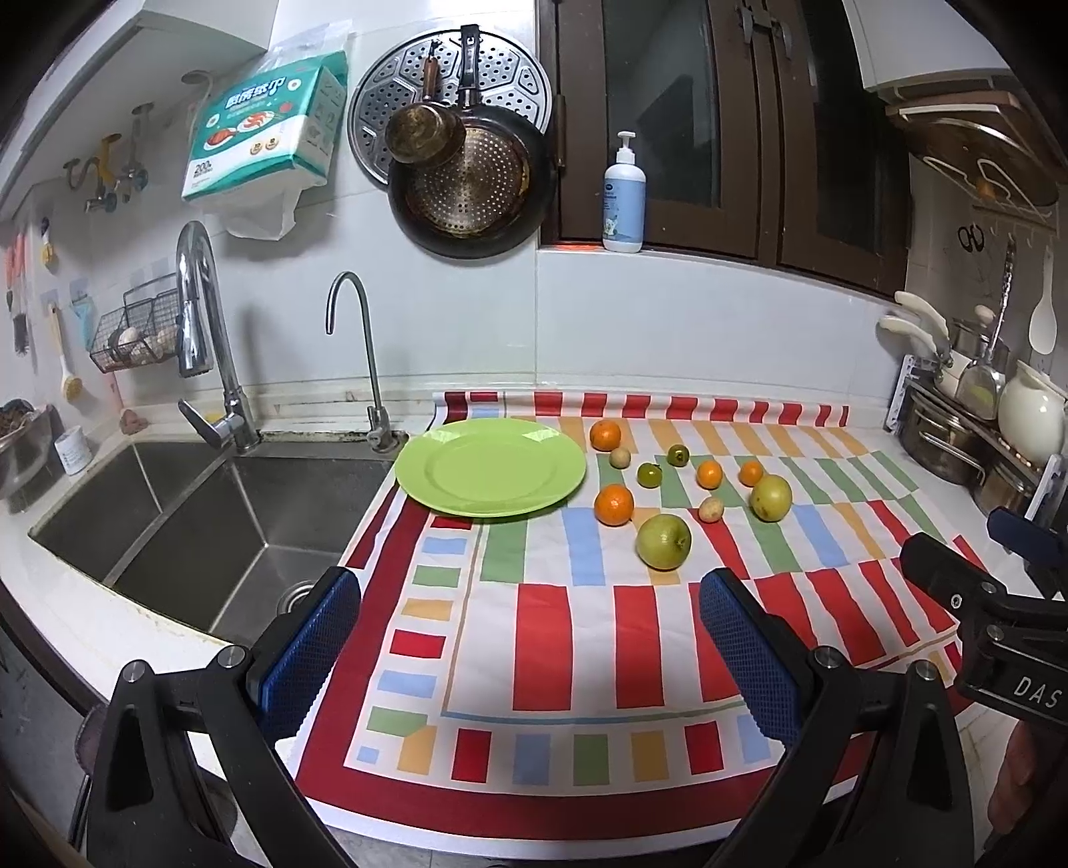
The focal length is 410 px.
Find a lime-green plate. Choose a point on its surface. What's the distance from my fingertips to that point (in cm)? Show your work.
Where the fingertips would meet: at (528, 560), depth: about 13.1 cm
Lime-green plate: at (476, 468), depth: about 48.2 cm
Ahead = object depth - fingertip depth = 48.2 - 13.1 = 35.1 cm
Right of the fingertips: about -6.2 cm
Down from the fingertips: about -1.8 cm
Straight-line distance = sqrt(ahead^2 + right^2 + down^2) = sqrt(35.1^2 + (-6.2)^2 + (-1.8)^2) = 35.7 cm
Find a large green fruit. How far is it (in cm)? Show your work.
Location: (665, 537)
Opposite edges: (658, 570), (669, 514)
Size in the image = sqrt((669 - 658)^2 + (570 - 514)^2) = 57 px
True size: about 4.9 cm
Distance = focal length * true size / size in the image = 410 * 4.9 / 57 = 35.2 cm
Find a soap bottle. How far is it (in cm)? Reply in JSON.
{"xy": [625, 182], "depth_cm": 46.5}
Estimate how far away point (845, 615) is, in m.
0.270
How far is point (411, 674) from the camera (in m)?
0.254
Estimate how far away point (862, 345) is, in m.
0.544
